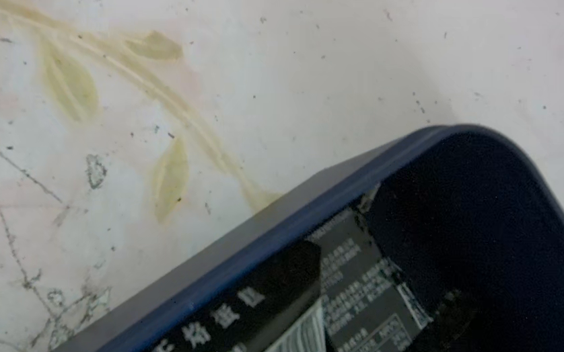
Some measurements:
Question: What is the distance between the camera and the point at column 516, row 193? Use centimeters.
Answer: I'd say 12.4cm.

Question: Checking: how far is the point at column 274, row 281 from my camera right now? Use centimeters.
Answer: It's roughly 10.6cm from the lens.

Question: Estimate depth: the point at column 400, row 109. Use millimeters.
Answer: The point at column 400, row 109 sits about 183mm away.

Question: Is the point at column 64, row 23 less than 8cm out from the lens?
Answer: No

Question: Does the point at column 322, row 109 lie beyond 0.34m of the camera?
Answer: No

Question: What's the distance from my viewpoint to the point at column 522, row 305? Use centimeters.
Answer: Estimated at 14.3cm.

